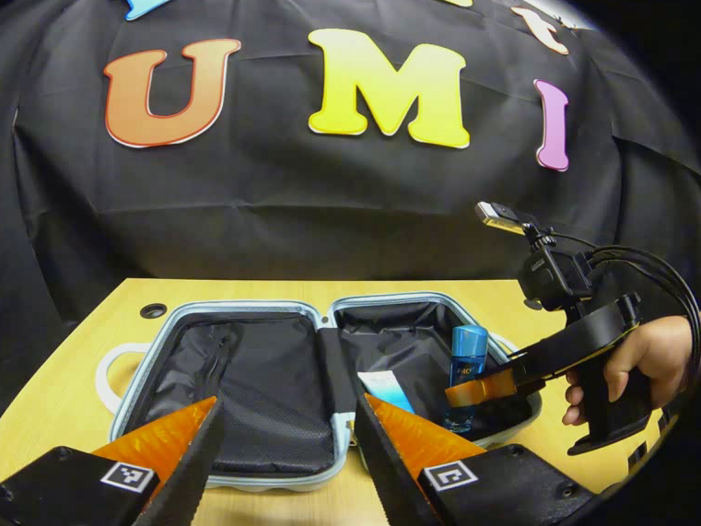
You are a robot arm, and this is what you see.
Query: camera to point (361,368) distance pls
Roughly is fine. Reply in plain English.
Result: It's about 355 mm away.
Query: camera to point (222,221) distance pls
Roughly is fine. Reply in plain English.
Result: Estimated at 514 mm.
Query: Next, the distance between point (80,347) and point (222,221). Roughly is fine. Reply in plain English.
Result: Estimated: 366 mm.
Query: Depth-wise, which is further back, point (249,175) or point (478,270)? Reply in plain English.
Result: The farther one is point (478,270).
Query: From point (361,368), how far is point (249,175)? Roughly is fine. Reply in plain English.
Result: They're about 415 mm apart.
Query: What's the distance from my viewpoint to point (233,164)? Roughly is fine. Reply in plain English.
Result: Roughly 476 mm from the viewpoint.
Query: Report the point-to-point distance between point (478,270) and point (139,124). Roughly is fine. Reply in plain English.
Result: ~833 mm
